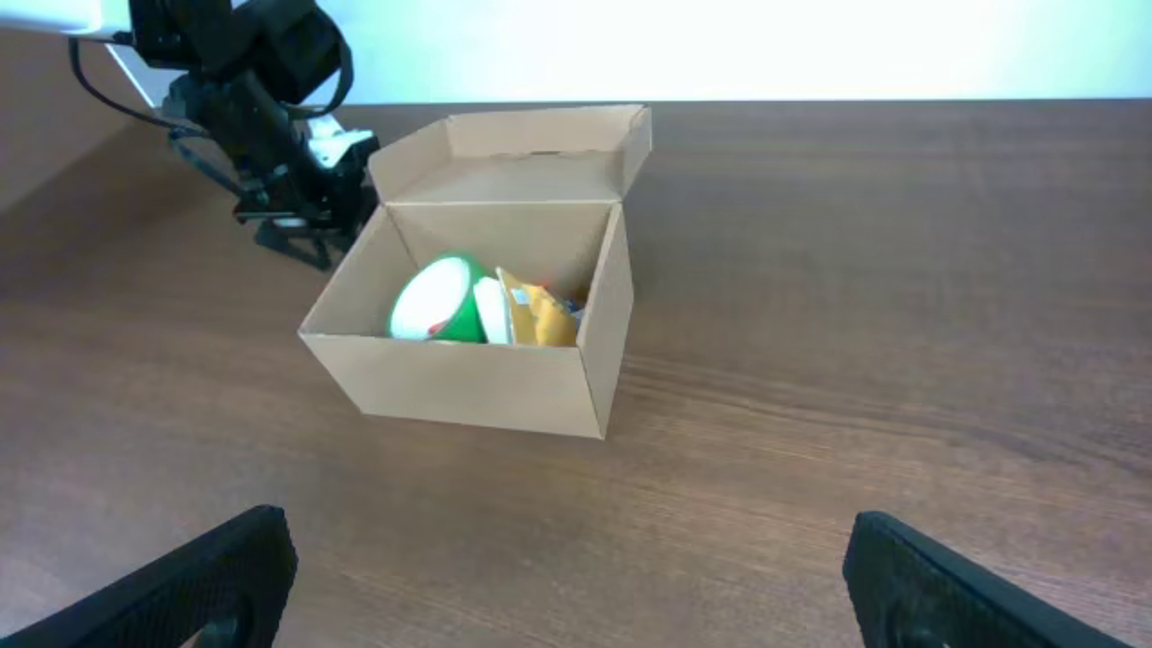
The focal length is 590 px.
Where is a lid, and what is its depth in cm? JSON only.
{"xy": [558, 153], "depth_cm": 53.8}
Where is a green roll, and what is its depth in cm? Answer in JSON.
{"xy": [434, 312], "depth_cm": 40.8}
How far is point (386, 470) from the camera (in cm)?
41.5
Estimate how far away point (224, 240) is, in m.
0.66
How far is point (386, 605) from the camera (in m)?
0.35
